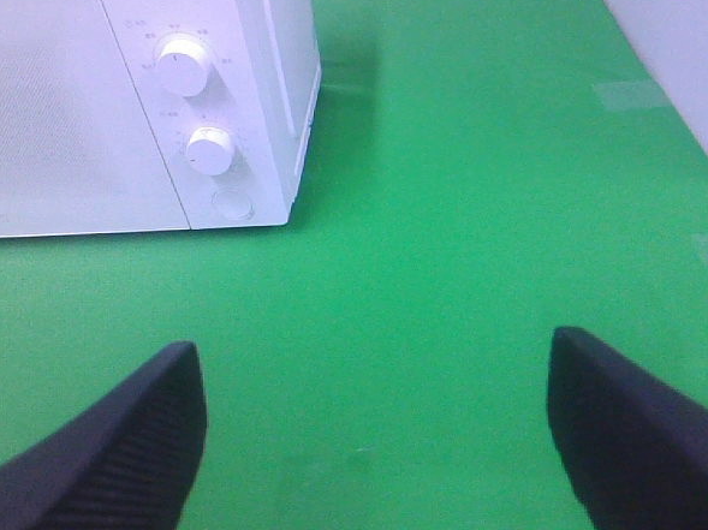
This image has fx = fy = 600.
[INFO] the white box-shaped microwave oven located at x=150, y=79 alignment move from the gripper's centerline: 15.0 centimetres left / 1.0 centimetres up
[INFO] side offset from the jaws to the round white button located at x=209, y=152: 11.3 centimetres left
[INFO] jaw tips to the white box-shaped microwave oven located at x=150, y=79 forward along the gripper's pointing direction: 35.5 centimetres
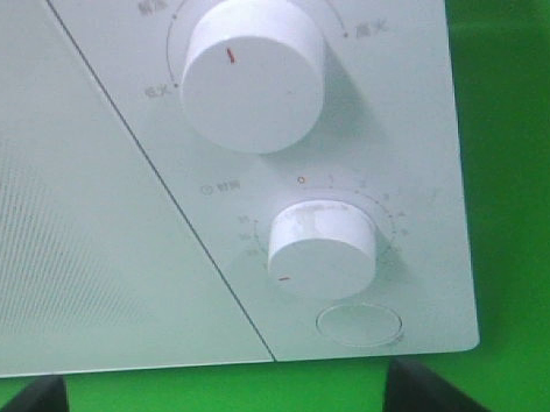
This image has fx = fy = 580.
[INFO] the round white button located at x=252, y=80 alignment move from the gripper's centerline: 1.0 centimetres right / 6.2 centimetres up
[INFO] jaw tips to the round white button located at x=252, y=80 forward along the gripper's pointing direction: 4.7 centimetres
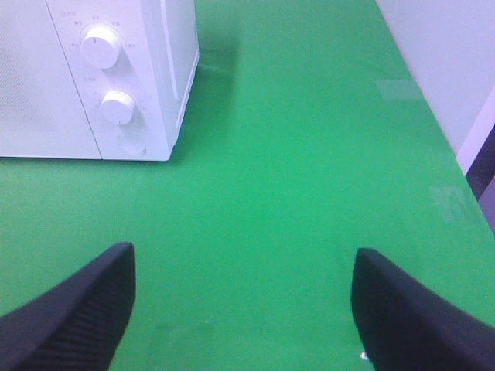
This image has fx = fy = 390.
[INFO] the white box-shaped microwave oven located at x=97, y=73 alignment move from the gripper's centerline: 15.6 centimetres left / 2.1 centimetres up
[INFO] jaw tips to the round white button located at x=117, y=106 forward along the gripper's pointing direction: 33.2 centimetres
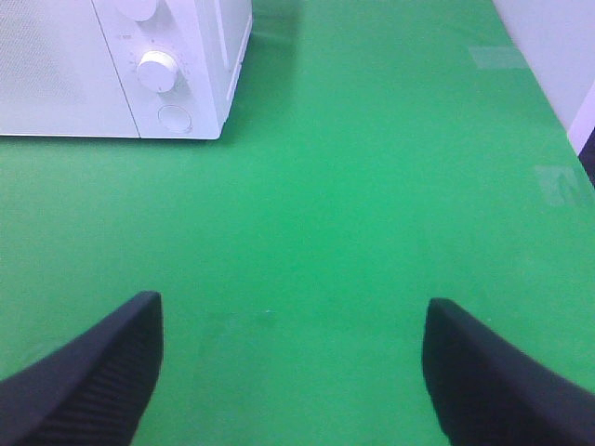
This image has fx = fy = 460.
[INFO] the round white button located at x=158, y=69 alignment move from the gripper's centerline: 12.4 centimetres left / 3.6 centimetres up
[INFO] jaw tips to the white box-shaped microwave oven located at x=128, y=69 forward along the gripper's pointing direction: 37.6 centimetres
